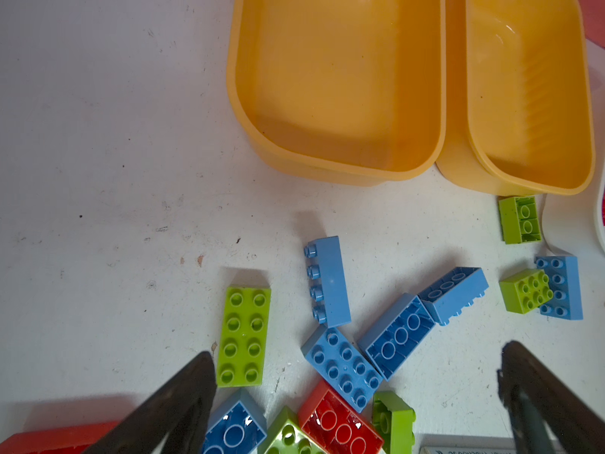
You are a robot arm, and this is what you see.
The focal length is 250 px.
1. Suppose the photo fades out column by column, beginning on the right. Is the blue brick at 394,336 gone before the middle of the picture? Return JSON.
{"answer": "yes"}
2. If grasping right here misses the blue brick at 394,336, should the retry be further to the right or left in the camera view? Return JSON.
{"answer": "right"}
